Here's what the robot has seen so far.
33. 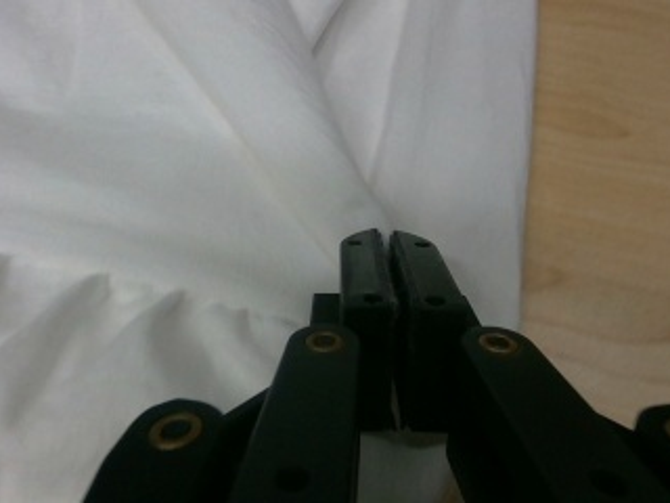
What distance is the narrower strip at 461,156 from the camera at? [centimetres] 12.7 cm or so.
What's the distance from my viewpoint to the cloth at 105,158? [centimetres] The depth is 12.9 cm.
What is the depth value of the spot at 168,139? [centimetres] Maybe 13.3 cm.
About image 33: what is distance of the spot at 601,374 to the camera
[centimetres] It's roughly 10.7 cm from the lens.
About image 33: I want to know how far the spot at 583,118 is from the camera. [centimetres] Looks like 14.6 cm.
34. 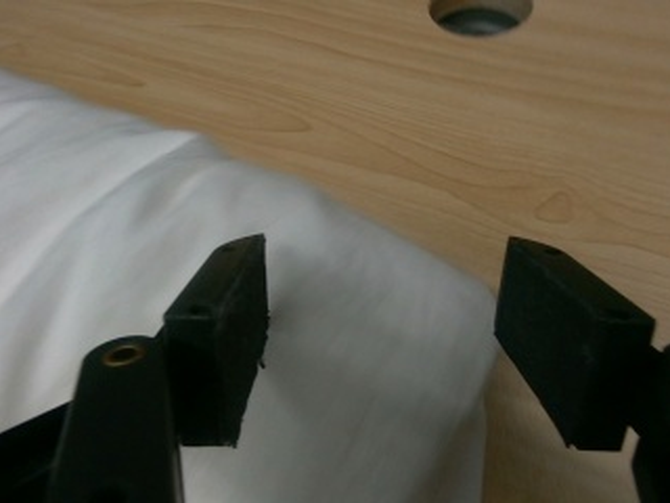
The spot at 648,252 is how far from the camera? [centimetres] 14.8 cm, roughly.
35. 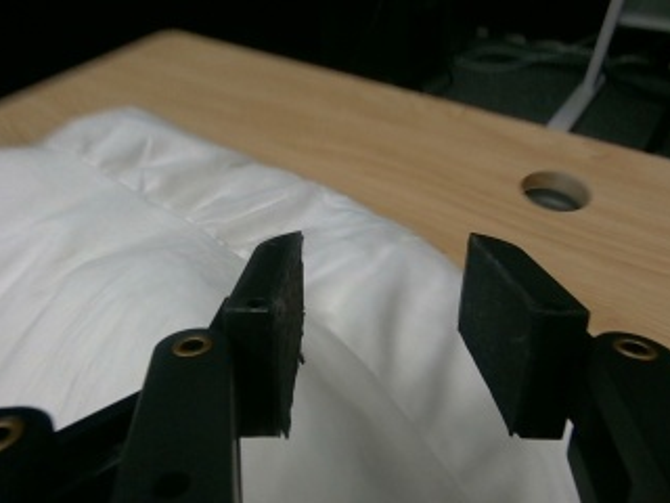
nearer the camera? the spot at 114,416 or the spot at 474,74 Closer: the spot at 114,416
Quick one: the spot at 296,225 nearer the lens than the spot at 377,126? yep
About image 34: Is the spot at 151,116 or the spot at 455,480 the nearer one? The spot at 455,480 is closer to the camera.
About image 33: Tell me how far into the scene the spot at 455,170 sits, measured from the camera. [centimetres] It's about 12.4 cm away.
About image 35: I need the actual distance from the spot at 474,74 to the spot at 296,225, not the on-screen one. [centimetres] Best guess: 182.1 cm.
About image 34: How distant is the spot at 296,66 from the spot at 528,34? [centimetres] Looks like 10.9 cm.
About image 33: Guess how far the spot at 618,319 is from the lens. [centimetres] It's roughly 11.3 cm from the lens.
